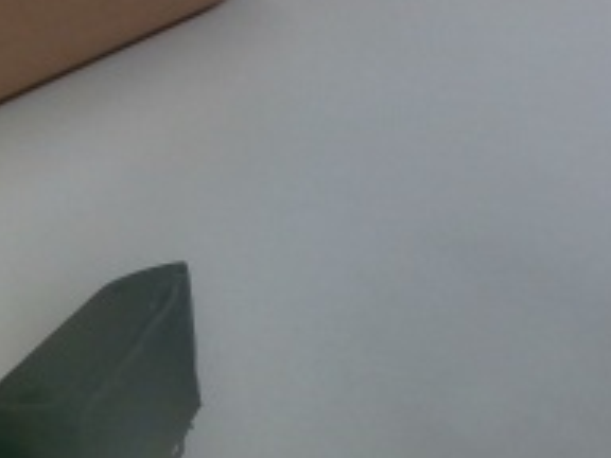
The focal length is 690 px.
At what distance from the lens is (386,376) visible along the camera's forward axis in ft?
0.650

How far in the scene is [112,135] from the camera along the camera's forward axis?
11.99 inches

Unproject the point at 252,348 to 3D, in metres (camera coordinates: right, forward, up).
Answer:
(-0.015, 0.213, -0.036)

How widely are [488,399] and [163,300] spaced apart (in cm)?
12.7

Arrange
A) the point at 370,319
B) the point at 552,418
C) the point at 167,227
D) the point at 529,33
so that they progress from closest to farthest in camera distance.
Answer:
the point at 552,418, the point at 370,319, the point at 167,227, the point at 529,33

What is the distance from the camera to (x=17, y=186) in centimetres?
28.7

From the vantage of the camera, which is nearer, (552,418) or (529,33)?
(552,418)

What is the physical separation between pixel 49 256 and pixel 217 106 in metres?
0.099

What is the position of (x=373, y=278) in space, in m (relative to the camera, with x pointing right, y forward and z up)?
(0.023, 0.227, -0.016)

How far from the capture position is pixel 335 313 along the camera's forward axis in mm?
218

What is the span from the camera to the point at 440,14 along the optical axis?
13.70 inches

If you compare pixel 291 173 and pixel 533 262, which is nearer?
pixel 533 262

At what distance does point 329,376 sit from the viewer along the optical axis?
0.659ft

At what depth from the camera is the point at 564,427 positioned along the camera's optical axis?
0.178 metres

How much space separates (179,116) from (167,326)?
0.233m

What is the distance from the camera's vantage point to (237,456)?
0.187 m

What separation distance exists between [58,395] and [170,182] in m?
0.212

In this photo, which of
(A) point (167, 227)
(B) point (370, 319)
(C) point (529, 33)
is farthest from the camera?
(C) point (529, 33)

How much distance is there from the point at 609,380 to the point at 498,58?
0.175 m

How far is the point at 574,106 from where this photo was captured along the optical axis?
0.280m

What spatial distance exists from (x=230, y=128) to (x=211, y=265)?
0.078 metres

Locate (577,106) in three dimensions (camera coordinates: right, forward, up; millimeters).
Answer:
(114, 280, 51)

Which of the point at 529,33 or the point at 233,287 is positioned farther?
the point at 529,33
